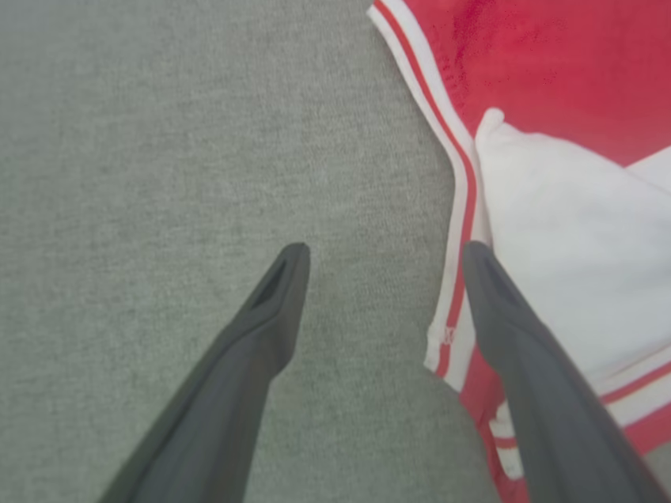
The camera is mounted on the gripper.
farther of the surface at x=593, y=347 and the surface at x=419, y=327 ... surface at x=419, y=327
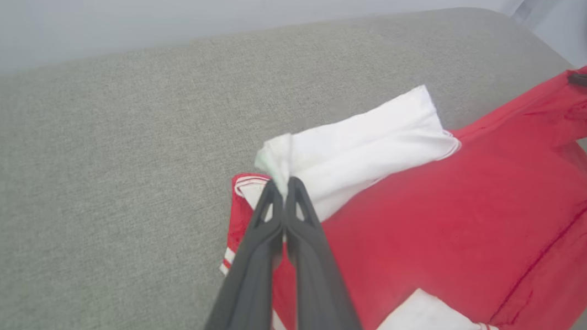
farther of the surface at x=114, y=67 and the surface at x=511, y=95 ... surface at x=511, y=95
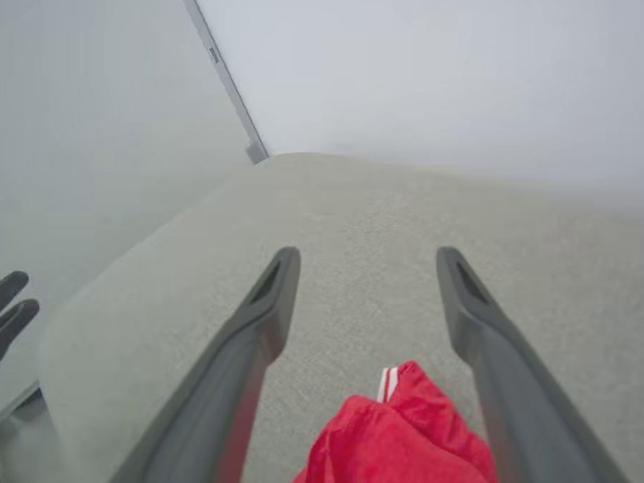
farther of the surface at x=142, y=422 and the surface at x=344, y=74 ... surface at x=344, y=74
